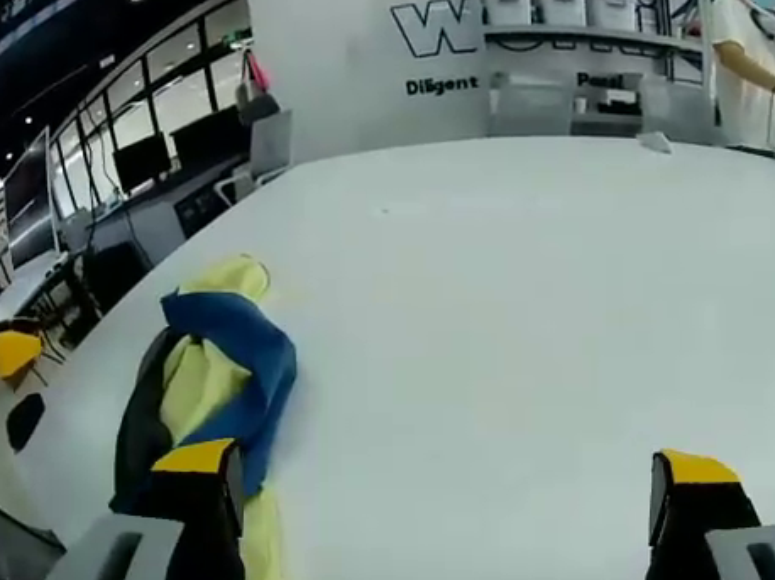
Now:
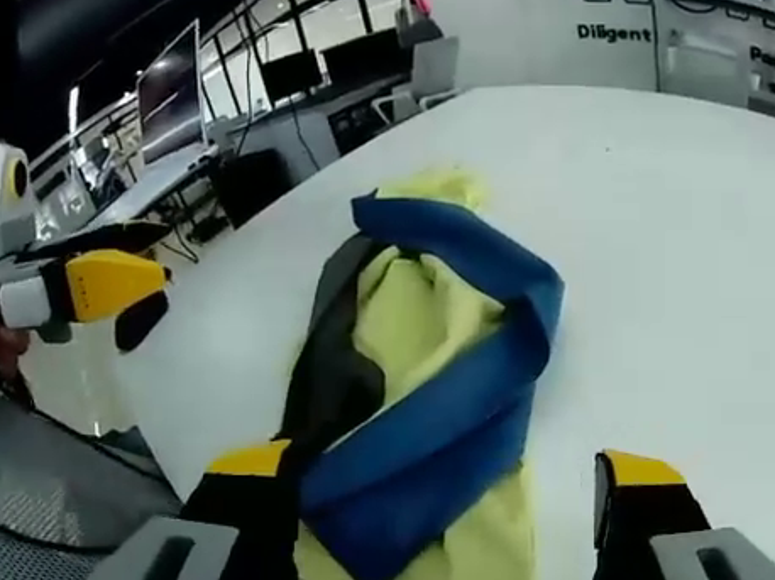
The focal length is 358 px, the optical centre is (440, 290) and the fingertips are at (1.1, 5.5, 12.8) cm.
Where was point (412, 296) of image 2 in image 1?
[195, 374]
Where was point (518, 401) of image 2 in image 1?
[253, 444]
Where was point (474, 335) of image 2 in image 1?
[224, 397]
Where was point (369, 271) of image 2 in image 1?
[172, 357]
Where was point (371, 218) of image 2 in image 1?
[174, 314]
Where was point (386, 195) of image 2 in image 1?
[185, 291]
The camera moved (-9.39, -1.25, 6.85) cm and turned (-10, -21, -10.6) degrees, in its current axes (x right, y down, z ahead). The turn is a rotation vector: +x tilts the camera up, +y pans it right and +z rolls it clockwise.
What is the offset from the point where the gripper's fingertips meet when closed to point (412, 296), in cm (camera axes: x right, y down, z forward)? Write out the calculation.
Match in image 1: (195, 374)
Lens distortion: too large to triangulate
Depth by eye ≈ 26.8 cm
Right of the camera = (x - centre x) × depth / focal length = (412 - 440) × 26.8 / 358 = -2.1 cm
Down from the camera = (y - centre y) × depth / focal length = (296 - 290) × 26.8 / 358 = 0.4 cm
Offset = (right, down, depth) - fingertips = (-2.1, 0.4, 26.8) - (1.1, 5.5, 12.8) = (-3.2, -5.1, 14.0) cm
If I closed now, would that point be between the fingertips? no
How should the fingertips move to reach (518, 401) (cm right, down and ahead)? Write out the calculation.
Match in image 1: (253, 444)
Lens distortion: too large to triangulate
Depth by eye ≈ 17.3 cm
Right of the camera ≈ 4.0 cm
Down from the camera ≈ 5.7 cm
Offset = (right, down, depth) - fingertips = (4.0, 5.7, 17.3) - (1.1, 5.5, 12.8) = (2.9, 0.2, 4.5) cm
If I closed now, would that point be between the fingertips? no
